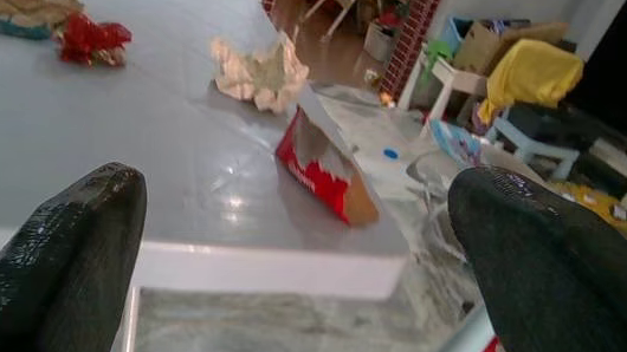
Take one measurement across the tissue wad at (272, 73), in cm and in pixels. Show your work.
Real size ≈ 10.3 cm
Endpoints: (215, 78), (308, 71)
Apparent size = √((308 − 215)² + (78 − 71)²) = 93 px
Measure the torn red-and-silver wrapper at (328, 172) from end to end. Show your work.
Real size ≈ 11.0 cm
Endpoints: (286, 130), (376, 220)
Apparent size = √((376 − 286)² + (220 − 130)²) = 127 px
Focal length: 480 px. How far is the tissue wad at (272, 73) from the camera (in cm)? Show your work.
Distance = focal length × real size ÷ apparent size = 480 × 10.3 ÷ 93 = 53.2 cm
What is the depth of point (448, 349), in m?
1.022
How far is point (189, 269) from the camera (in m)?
0.309
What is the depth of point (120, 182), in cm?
8.9
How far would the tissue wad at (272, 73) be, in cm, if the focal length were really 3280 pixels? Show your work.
Distance = focal length × real size ÷ apparent size = 3280 × 10.3 ÷ 93 = 363.3 cm
